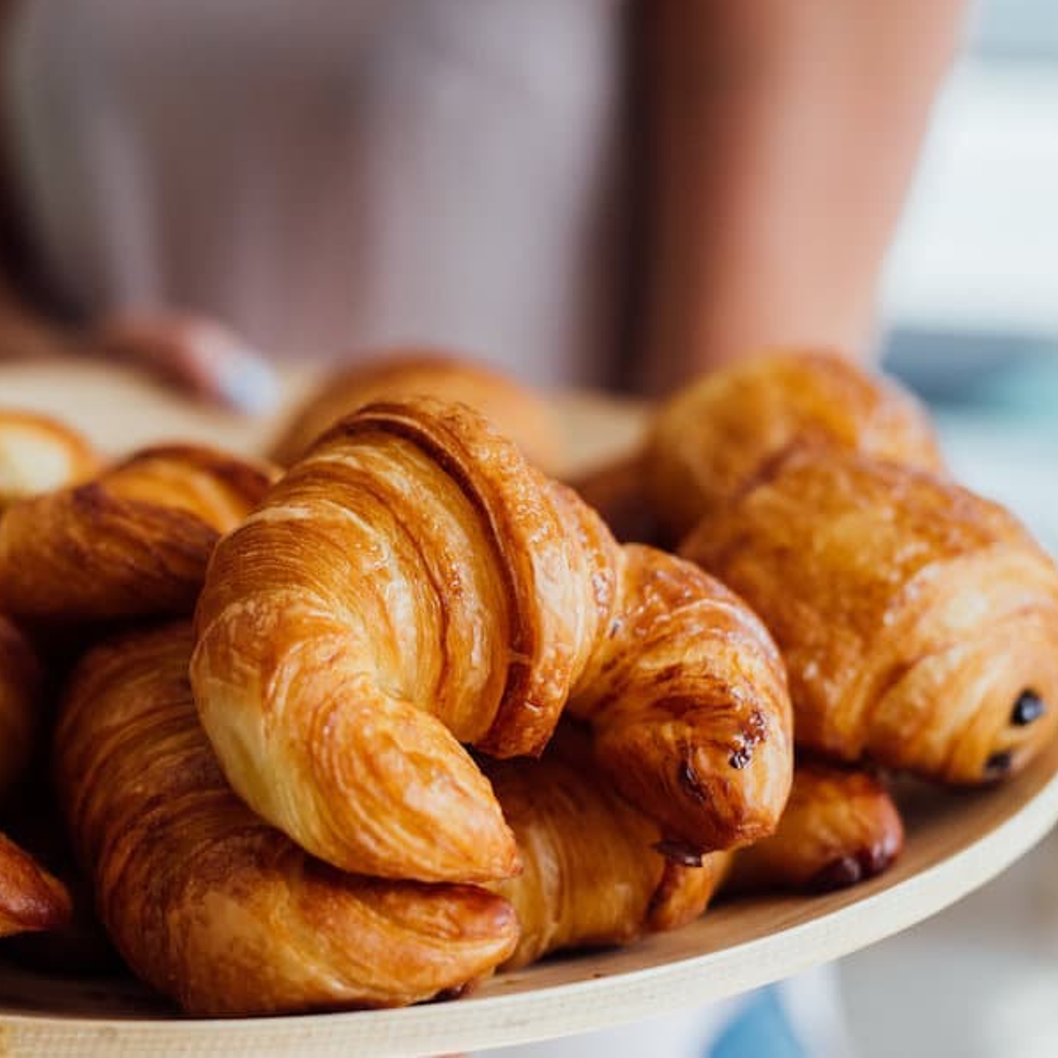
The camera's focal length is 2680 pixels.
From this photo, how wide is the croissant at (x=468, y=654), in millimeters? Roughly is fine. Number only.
125
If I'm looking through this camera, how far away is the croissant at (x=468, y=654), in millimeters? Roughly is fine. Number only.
555
